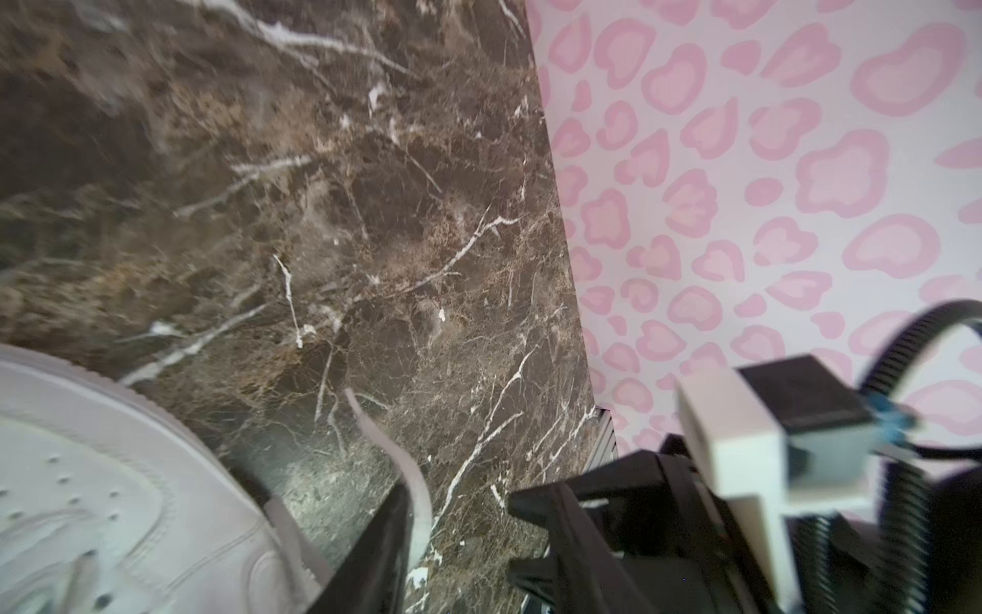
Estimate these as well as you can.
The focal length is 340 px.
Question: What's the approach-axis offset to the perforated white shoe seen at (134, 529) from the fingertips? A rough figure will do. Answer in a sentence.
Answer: The gripper's remaining advance to be level with the perforated white shoe seen at (134, 529) is 0.01 m.

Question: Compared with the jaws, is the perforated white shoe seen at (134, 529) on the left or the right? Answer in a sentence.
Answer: Relative to my fingers, the perforated white shoe seen at (134, 529) is on my left.

